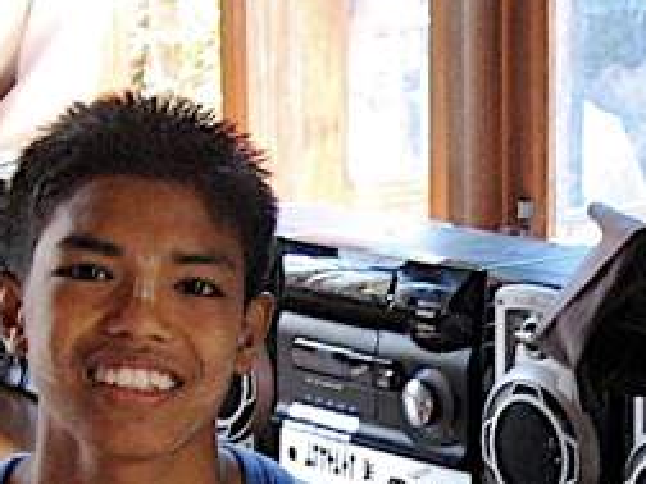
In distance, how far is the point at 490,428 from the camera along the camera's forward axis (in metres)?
1.89

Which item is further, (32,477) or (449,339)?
(449,339)

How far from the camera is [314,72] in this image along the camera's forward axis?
294 cm

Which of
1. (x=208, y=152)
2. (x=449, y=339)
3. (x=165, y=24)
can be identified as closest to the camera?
(x=208, y=152)

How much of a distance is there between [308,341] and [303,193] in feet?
3.01

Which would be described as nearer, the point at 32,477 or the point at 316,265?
the point at 32,477

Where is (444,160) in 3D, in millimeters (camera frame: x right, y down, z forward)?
(141, -95, 2766)

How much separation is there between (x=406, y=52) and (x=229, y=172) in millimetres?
1311

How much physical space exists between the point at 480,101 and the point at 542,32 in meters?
0.12

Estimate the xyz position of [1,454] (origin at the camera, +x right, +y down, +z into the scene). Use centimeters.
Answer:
(-30, 20, 231)

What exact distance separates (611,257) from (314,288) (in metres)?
0.42

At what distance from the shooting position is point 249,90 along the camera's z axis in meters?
2.97

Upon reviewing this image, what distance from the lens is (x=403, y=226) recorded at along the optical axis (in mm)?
2328

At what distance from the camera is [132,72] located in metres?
3.23

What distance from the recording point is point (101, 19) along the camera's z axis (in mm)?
3128

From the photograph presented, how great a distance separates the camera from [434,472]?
1.96 meters

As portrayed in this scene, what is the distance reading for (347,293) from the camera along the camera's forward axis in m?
2.02

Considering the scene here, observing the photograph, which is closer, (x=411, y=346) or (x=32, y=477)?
(x=32, y=477)

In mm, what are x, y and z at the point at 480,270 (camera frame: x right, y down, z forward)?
(127, 23, 1923)

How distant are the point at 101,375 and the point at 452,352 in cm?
49

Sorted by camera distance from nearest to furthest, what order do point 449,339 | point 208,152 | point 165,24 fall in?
point 208,152 → point 449,339 → point 165,24

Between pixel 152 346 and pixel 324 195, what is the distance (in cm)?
146

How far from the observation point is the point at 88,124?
161 centimetres
